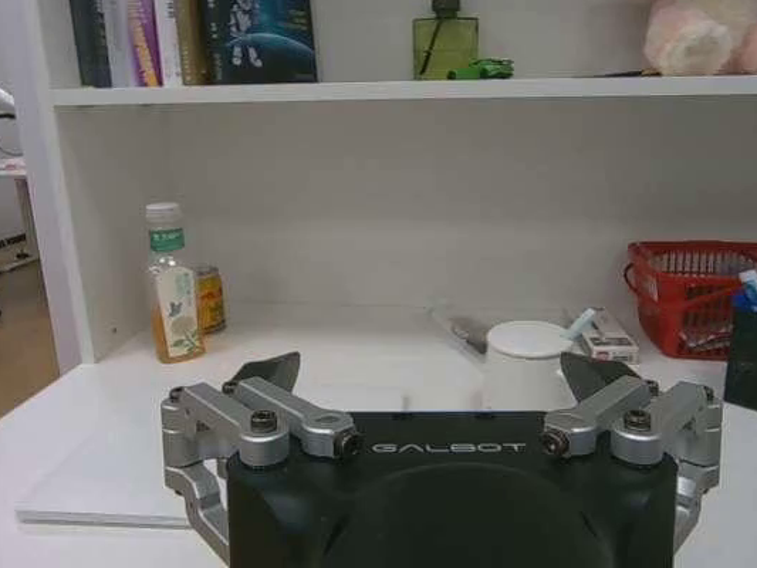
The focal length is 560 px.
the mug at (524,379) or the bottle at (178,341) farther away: bottle
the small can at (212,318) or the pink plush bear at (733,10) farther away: small can
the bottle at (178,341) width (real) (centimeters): 5
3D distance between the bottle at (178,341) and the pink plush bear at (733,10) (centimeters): 78
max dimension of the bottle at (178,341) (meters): 0.20
